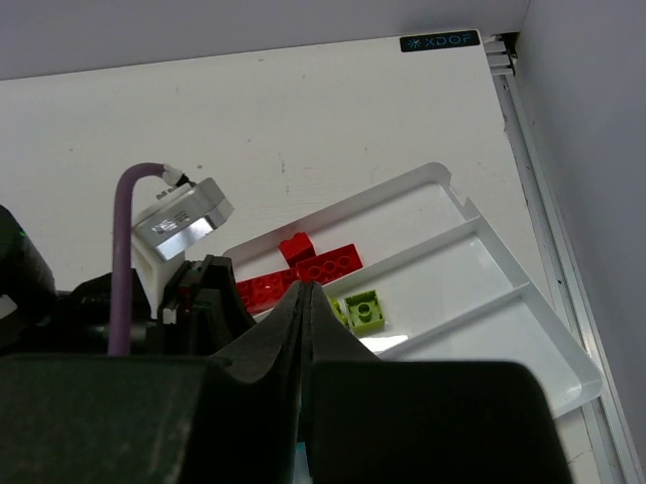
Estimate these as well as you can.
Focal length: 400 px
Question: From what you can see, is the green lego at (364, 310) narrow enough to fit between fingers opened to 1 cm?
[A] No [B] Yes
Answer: A

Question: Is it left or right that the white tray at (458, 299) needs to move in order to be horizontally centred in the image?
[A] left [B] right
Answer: A

